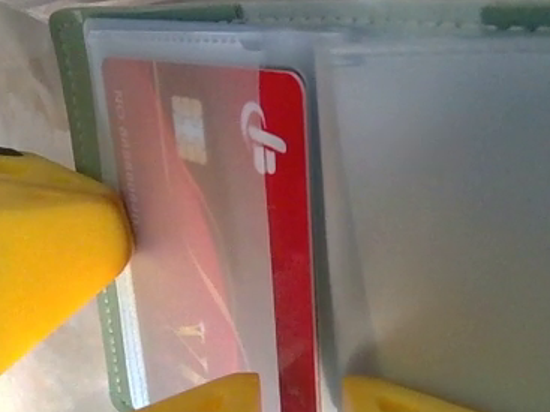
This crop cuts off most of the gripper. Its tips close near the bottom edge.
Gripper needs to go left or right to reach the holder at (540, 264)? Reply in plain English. Relative to my fingers, the holder at (540, 264) is on my right.
